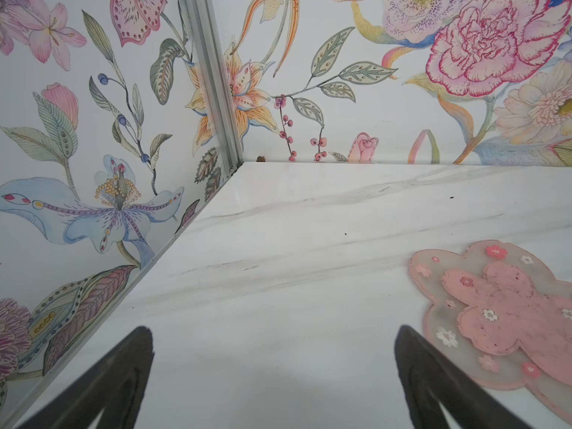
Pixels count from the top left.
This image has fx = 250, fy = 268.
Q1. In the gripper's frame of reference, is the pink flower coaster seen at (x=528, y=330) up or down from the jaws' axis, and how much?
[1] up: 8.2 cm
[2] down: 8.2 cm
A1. [2] down: 8.2 cm

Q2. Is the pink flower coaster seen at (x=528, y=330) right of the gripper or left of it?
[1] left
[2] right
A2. [2] right

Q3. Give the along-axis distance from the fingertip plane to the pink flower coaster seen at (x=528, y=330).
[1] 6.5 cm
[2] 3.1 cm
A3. [1] 6.5 cm

